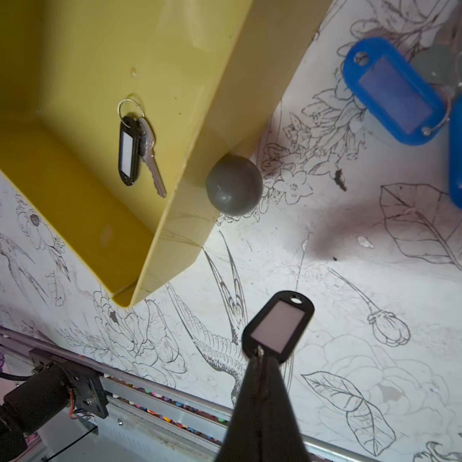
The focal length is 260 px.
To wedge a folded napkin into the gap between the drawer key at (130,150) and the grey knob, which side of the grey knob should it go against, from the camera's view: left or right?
Left.
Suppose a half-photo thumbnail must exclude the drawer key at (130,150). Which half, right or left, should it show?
Right.
